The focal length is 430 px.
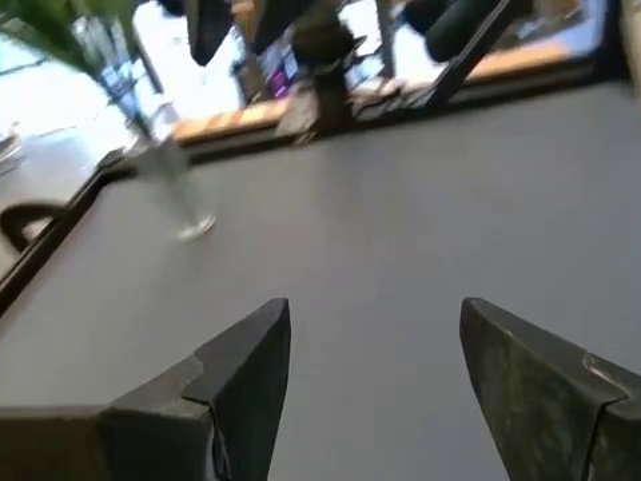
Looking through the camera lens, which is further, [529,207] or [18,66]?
[18,66]

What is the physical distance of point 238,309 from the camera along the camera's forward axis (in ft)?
1.259

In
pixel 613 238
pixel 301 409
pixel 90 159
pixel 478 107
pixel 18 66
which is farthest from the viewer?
pixel 18 66

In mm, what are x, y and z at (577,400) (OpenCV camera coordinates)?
(37, 23, 60)

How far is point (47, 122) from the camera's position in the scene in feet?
12.631

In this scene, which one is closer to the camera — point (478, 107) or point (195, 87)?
point (478, 107)

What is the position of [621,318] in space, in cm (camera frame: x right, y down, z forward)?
(20.2, 5.3, 28.1)

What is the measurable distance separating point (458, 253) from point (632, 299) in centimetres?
12.9

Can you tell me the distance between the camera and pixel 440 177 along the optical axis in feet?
1.519

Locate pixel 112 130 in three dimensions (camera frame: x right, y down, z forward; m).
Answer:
(-1.663, -0.882, 3.517)

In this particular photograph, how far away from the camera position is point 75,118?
12.614 feet

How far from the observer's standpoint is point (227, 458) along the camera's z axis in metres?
0.064

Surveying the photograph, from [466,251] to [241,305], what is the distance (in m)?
0.202

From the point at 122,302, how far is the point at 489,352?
417mm

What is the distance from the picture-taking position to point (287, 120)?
0.634 m

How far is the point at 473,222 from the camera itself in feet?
1.293

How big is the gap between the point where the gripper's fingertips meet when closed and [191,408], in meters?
0.060

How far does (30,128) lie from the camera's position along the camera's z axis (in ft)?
12.647

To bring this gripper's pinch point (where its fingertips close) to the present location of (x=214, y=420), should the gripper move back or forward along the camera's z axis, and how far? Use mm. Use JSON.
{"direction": "back", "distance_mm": 50}

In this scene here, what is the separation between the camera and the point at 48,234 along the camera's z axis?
0.554 m

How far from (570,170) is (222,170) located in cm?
42.8

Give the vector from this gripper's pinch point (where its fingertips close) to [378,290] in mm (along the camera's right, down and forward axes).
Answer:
(34, 22, 249)

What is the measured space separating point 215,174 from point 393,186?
0.860ft

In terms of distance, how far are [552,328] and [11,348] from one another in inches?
18.67

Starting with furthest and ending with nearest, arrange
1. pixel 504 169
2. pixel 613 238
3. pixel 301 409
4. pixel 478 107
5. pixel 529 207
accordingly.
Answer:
pixel 478 107 > pixel 504 169 > pixel 529 207 > pixel 613 238 > pixel 301 409

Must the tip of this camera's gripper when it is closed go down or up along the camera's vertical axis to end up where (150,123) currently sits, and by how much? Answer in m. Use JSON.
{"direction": "up", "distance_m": 0.135}

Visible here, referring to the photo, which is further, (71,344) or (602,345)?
(71,344)
